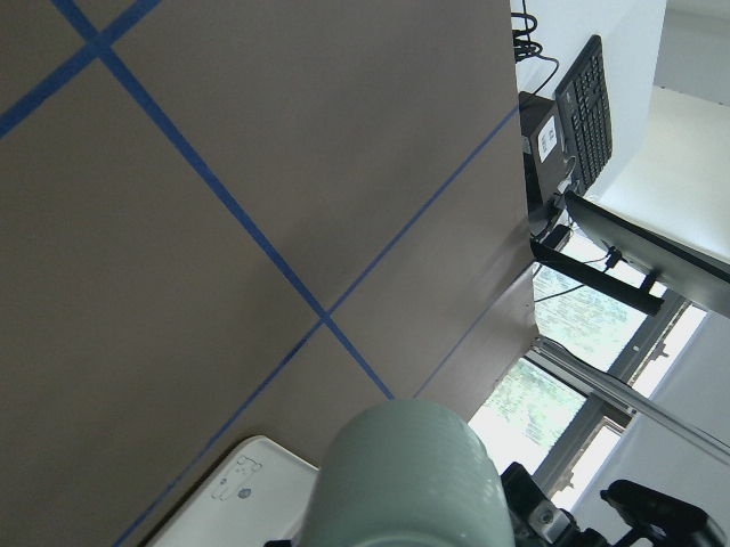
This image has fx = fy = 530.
### Who's farther from the camera here, the spot at pixel column 473, row 247 or the spot at pixel column 322, row 376?
spot at pixel column 473, row 247

### Say whether the spot at pixel column 7, row 328 is located less than 20 cm from the camera that shot this. Write 1 for yes and 0 for no.
0

### So how far away from us is the spot at pixel column 124, row 511 in this picture, in cm?
55.3

### Which is closer: the spot at pixel column 309, row 439, the spot at pixel column 89, row 192?
spot at pixel column 89, row 192

### How far is the spot at pixel column 142, row 86 from me, looking through this camera, in cm?
36.0

### Estimate the distance that separates the spot at pixel column 322, row 376 and the spot at pixel column 7, row 328. [cm]
39.7

